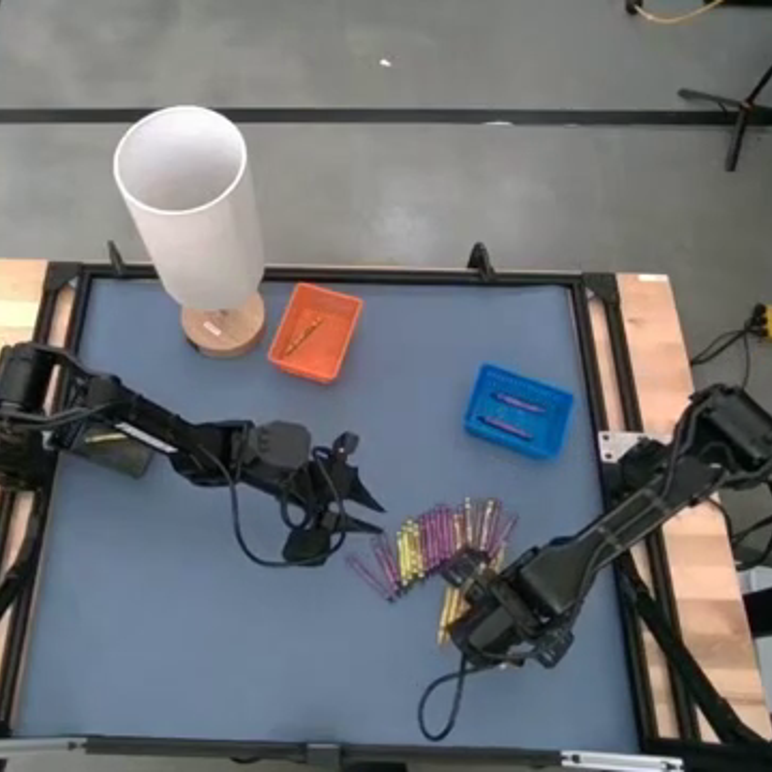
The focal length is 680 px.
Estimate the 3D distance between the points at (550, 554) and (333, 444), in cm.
28.4
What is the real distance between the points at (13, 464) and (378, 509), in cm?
48.8
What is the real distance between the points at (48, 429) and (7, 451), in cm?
20.8
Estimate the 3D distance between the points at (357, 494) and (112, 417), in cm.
35.1
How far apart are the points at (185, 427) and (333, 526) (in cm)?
22.8
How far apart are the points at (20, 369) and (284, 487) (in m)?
0.347
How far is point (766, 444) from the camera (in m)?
0.653
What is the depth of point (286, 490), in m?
0.875
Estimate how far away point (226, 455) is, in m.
0.860
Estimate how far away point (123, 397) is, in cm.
74.2
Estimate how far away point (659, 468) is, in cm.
66.0
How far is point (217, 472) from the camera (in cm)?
84.4
